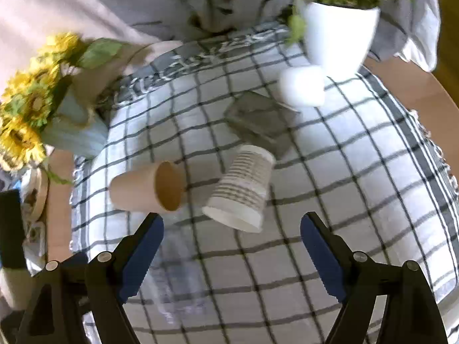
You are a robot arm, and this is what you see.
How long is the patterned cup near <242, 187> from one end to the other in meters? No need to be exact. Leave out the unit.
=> 0.10
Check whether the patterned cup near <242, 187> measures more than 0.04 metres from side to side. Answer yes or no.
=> Yes.
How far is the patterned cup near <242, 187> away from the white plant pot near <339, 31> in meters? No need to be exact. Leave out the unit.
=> 0.25
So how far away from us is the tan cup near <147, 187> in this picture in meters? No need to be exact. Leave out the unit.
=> 0.23
